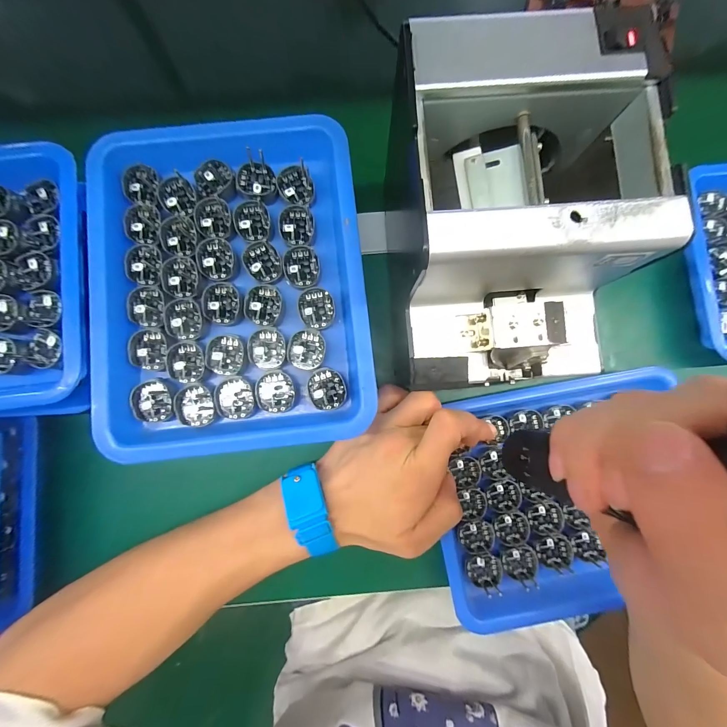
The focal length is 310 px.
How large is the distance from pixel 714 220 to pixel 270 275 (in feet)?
1.271

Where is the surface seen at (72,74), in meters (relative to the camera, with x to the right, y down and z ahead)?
(-0.833, -0.827, 0.900)

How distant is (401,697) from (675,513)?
11.79 inches

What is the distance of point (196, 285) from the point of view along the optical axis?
0.704ft

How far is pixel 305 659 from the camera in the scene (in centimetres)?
34.0

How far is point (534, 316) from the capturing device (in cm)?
18.3

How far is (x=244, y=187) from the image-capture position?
22.2 centimetres

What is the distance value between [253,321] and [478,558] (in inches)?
10.02

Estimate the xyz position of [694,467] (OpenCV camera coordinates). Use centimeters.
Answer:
(9.1, 2.9, 8.6)

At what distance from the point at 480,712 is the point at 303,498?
0.814 feet

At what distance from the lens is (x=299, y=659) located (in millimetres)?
344

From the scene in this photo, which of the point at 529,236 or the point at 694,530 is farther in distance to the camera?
the point at 529,236

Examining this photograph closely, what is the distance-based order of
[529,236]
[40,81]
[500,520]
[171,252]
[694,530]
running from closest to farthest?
[694,530] < [529,236] < [171,252] < [500,520] < [40,81]

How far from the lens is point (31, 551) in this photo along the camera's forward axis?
0.250m

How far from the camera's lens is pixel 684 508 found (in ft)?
0.281

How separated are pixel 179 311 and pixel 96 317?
47 mm

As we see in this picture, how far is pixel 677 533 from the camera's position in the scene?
0.085 meters

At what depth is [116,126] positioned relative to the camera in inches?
40.60

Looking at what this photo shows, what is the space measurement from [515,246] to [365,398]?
11.5 centimetres

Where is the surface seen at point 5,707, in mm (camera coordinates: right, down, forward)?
(-204, 196, 179)

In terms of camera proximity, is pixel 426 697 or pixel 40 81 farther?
pixel 40 81

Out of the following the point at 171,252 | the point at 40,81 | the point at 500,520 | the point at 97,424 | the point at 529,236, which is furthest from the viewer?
the point at 40,81

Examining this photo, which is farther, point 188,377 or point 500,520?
point 500,520
